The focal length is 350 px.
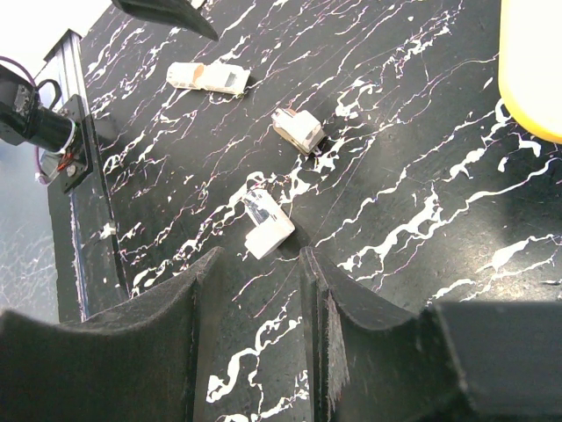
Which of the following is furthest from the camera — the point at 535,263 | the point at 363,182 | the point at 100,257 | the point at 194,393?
the point at 100,257

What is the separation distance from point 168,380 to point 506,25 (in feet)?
0.518

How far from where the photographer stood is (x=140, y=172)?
45.7cm

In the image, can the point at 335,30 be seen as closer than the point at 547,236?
No

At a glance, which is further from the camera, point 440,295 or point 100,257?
point 100,257

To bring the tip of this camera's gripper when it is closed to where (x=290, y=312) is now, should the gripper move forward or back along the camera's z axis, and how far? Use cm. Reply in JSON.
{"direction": "forward", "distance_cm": 14.3}

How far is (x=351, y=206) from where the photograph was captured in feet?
0.957

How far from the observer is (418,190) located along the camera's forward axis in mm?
267

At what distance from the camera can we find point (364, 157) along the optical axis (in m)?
0.298

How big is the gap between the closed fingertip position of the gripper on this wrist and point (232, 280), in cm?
19.3

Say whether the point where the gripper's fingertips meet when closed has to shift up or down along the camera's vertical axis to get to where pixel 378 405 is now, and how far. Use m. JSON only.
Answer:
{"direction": "down", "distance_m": 0.018}

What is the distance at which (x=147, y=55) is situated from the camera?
53.6 centimetres

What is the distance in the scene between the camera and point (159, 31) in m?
0.540

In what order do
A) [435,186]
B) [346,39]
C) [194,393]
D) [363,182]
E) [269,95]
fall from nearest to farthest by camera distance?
1. [194,393]
2. [435,186]
3. [363,182]
4. [346,39]
5. [269,95]

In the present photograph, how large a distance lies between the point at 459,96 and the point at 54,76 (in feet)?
2.565

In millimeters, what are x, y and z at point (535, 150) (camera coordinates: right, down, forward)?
(174, -44, 235)

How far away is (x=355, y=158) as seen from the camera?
0.993 feet

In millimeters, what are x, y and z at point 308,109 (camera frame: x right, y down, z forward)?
(27, -104, 345)

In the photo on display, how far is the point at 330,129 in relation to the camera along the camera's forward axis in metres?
0.324

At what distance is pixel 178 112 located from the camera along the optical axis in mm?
452

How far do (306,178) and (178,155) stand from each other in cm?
18.7

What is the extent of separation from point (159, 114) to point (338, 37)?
261 mm

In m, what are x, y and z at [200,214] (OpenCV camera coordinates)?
(-0.089, 0.001, 0.379)

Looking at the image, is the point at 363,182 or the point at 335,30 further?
the point at 335,30

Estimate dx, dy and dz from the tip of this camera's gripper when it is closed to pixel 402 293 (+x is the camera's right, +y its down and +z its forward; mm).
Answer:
(97, 41, 103)

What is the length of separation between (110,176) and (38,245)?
0.608 feet

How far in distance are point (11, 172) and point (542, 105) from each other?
852 millimetres
